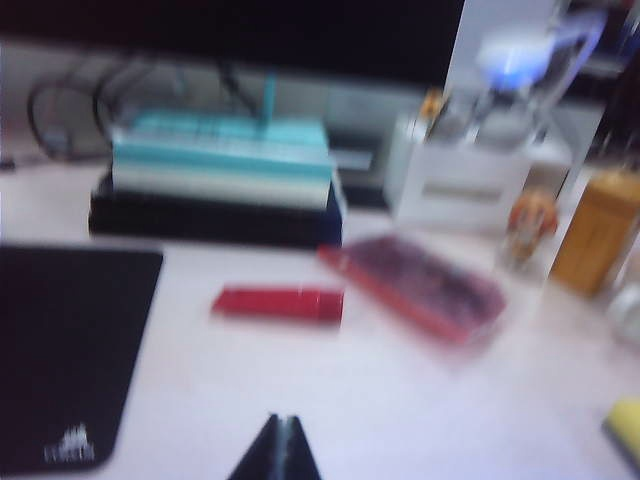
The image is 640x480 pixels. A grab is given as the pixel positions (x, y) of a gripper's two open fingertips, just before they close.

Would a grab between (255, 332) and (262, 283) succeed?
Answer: Yes

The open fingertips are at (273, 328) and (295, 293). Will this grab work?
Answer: Yes

